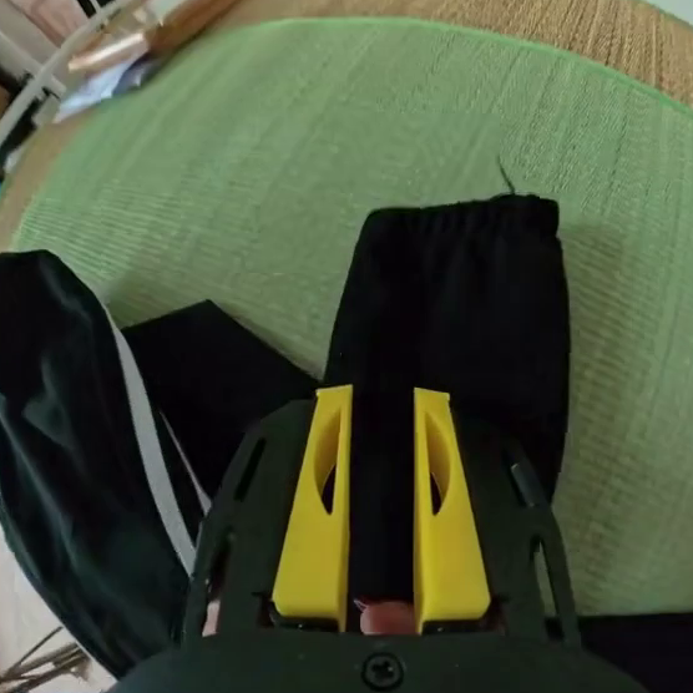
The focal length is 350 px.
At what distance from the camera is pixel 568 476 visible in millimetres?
181

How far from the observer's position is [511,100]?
0.266 meters

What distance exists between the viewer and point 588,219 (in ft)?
0.731

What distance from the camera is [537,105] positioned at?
257mm

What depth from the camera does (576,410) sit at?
0.190 metres

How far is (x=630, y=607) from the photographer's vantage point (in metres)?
0.145

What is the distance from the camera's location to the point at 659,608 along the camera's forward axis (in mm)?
137

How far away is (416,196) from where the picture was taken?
259 mm
